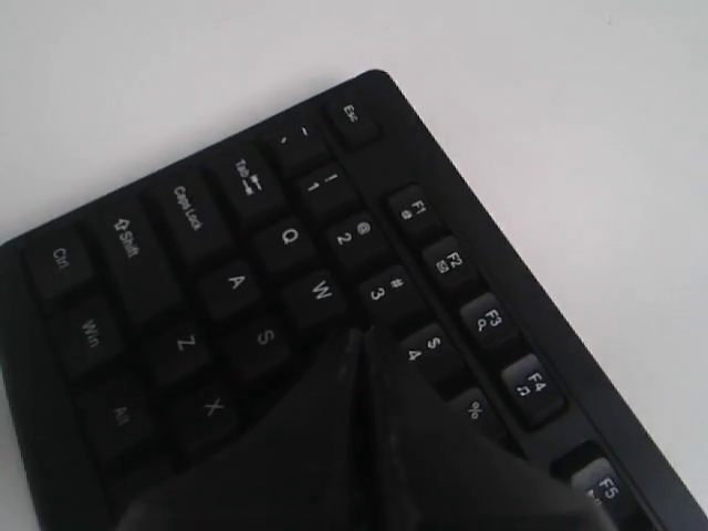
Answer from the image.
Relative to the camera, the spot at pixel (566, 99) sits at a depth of twenty centimetres.
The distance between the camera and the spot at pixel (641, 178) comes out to nineteen centimetres.
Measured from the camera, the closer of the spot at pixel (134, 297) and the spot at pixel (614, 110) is the spot at pixel (134, 297).
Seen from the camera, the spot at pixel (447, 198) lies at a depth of sixteen centimetres.
